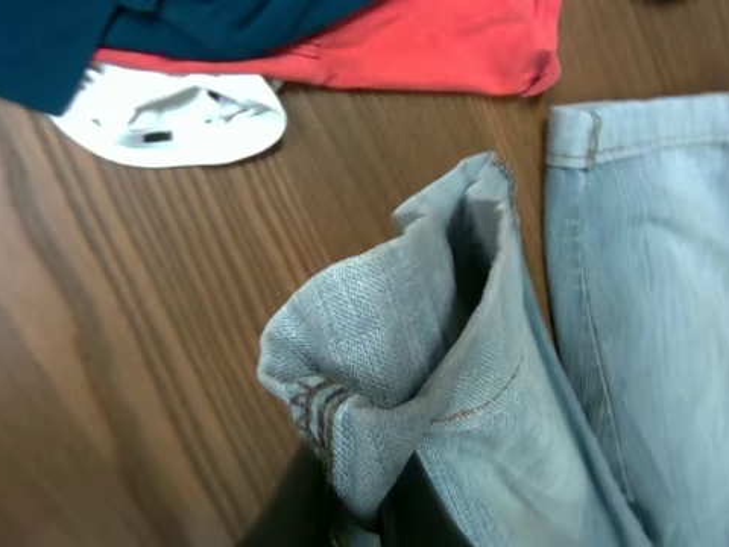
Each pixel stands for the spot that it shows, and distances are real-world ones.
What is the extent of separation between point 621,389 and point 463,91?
0.20 meters

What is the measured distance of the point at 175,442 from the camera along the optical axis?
256 millimetres

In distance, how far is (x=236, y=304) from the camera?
10.24 inches

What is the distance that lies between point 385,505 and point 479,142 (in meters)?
0.26

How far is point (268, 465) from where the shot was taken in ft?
0.90

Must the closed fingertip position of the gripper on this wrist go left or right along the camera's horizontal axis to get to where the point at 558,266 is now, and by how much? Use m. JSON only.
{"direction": "right", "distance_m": 0.123}

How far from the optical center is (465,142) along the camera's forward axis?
294 millimetres

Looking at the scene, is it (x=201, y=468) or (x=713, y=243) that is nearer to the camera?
(x=201, y=468)

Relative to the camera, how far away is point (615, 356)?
0.30 meters

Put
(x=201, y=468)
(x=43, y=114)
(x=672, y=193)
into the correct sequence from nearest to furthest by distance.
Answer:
(x=43, y=114)
(x=201, y=468)
(x=672, y=193)

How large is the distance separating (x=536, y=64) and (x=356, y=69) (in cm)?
10.9

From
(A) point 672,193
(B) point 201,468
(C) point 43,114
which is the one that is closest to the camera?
(C) point 43,114

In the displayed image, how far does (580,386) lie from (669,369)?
2.24 inches

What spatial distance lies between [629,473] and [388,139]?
25.3cm

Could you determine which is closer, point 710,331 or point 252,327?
point 252,327

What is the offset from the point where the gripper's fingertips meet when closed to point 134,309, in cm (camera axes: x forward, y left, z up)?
(14.9, 11.3, 1.6)

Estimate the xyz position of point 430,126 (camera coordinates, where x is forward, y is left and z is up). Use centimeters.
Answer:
(28.6, -3.8, 8.5)

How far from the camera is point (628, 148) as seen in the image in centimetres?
29.6

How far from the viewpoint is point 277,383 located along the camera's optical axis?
8.6cm

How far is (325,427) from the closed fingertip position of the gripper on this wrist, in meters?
0.02

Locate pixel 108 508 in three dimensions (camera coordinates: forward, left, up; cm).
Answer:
(24.9, 13.1, -12.0)

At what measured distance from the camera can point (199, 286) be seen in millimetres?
254

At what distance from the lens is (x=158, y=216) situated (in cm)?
24.5

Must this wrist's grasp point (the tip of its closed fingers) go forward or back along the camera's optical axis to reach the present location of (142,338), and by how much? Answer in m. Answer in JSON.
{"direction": "forward", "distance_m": 0.152}

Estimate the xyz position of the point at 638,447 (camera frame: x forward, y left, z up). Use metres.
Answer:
(0.303, -0.169, -0.108)

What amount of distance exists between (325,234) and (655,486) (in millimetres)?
257

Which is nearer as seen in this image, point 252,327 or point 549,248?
point 252,327
